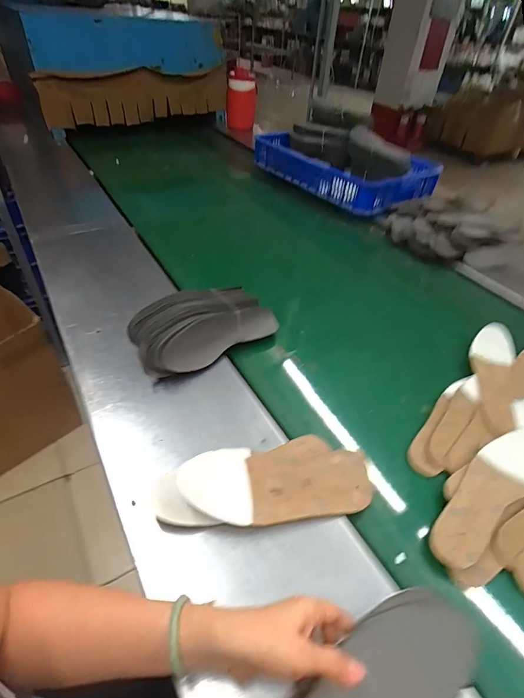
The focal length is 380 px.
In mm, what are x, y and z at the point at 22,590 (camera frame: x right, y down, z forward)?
(-218, 219, 344)

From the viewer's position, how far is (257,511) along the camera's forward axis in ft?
1.533

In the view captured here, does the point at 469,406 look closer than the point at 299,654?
No

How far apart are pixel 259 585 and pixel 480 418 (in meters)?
0.437

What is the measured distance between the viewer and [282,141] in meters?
1.577

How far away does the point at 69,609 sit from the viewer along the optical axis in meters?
0.328

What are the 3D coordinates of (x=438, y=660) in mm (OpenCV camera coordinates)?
(166, 292, 354)

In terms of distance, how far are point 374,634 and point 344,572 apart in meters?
0.085

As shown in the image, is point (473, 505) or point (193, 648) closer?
point (193, 648)

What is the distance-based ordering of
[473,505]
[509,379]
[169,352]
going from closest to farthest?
[473,505] < [169,352] < [509,379]

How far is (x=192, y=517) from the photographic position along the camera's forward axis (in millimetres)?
463

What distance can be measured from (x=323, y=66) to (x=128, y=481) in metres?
1.757

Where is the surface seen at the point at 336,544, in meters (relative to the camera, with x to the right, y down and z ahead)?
(0.093, 0.244, 0.472)

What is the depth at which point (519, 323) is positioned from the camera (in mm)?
856

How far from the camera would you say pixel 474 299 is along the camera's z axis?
91.7 cm

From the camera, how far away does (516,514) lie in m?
0.506

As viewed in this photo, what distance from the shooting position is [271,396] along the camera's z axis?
65.1 centimetres

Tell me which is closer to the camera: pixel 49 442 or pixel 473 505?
pixel 473 505

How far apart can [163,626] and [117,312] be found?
0.593m

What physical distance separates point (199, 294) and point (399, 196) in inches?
34.45

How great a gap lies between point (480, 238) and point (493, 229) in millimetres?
55

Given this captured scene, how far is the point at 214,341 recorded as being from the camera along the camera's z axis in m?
0.669

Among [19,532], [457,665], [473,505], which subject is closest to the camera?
[457,665]
